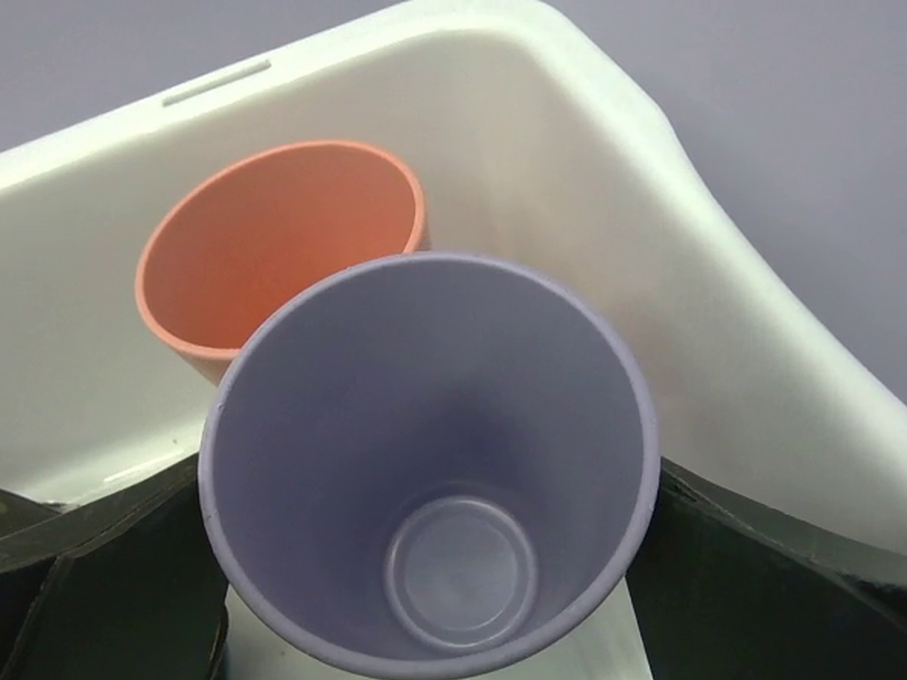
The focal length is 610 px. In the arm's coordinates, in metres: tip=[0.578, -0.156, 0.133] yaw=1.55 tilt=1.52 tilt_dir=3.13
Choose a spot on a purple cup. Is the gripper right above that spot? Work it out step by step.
Purple cup: pixel (428, 455)
Where the gripper would land: (423, 449)
Error right in the picture ≈ 0.000 m
Error up in the picture ≈ 0.001 m
Picture right, in the arm's axes = (cos(yaw), sin(yaw)) = (cos(1.55), sin(1.55)) = (0.021, 1.000)
Picture up, in the arm's axes = (-sin(yaw), cos(yaw)) = (-1.000, 0.021)
Move = error right × picture right + error up × picture up = 0.000 × (0.021, 1.000) + 0.001 × (-1.000, 0.021) = (-0.001, 0.000) m
Goal = tip + move = (0.578, -0.156) + (-0.001, 0.000) = (0.577, -0.156) m
Length of the move = √((-0.001)² + 0.000²) = 0.001 m
Lined up (within 0.02 m)? 0.001 < 0.02, so yes
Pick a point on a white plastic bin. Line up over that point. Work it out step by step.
White plastic bin: pixel (555, 169)
Where the gripper would land: (423, 449)
Error right in the picture ≈ 0.045 m
Error up in the picture ≈ 0.091 m
Picture right, in the arm's axes = (cos(yaw), sin(yaw)) = (cos(1.55), sin(1.55)) = (0.021, 1.000)
Picture up, in the arm's axes = (-sin(yaw), cos(yaw)) = (-1.000, 0.021)
Move = error right × picture right + error up × picture up = 0.045 × (0.021, 1.000) + 0.091 × (-1.000, 0.021) = (-0.090, 0.047) m
Goal = tip + move = (0.578, -0.156) + (-0.090, 0.047) = (0.488, -0.109) m
Length of the move = √((-0.090)² + 0.047²) = 0.102 m
Lined up before the move (within 0.02 m)? 0.102 ≥ 0.02, so no
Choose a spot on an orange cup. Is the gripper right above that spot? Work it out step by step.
Orange cup: pixel (296, 213)
Where the gripper would land: (423, 449)
Error right in the picture ≈ -0.041 m
Error up in the picture ≈ 0.089 m
Picture right, in the arm's axes = (cos(yaw), sin(yaw)) = (cos(1.55), sin(1.55)) = (0.021, 1.000)
Picture up, in the arm's axes = (-sin(yaw), cos(yaw)) = (-1.000, 0.021)
Move = error right × picture right + error up × picture up = -0.041 × (0.021, 1.000) + 0.089 × (-1.000, 0.021) = (-0.090, -0.039) m
Goal = tip + move = (0.578, -0.156) + (-0.090, -0.039) = (0.488, -0.195) m
Length of the move = √((-0.090)² + (-0.039)²) = 0.098 m
Lined up (within 0.02 m)? 0.098 ≥ 0.02, so no
